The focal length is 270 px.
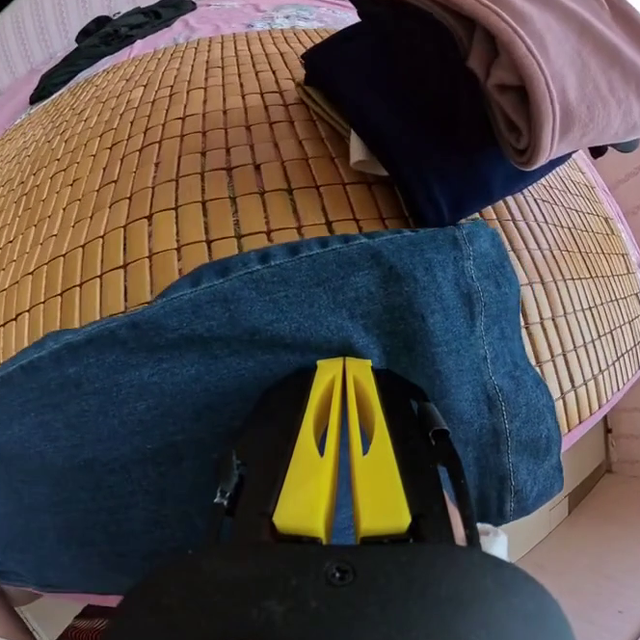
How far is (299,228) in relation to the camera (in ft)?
0.557

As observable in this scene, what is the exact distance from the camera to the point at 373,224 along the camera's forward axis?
17.8cm

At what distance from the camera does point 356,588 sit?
1.33 inches

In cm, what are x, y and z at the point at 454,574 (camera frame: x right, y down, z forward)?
(2.6, 4.9, 3.3)

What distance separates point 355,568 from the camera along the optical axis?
1.48 inches

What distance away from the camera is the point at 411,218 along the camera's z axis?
0.185m

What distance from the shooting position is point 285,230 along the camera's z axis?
0.168 metres

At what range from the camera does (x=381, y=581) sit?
3.4 centimetres

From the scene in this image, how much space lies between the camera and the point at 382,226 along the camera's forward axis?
17.9cm

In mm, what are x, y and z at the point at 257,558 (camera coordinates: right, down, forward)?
(-14, 48, 40)

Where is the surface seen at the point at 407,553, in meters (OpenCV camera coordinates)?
(0.017, 0.046, 0.039)

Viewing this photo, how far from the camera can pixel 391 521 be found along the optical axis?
0.051 meters
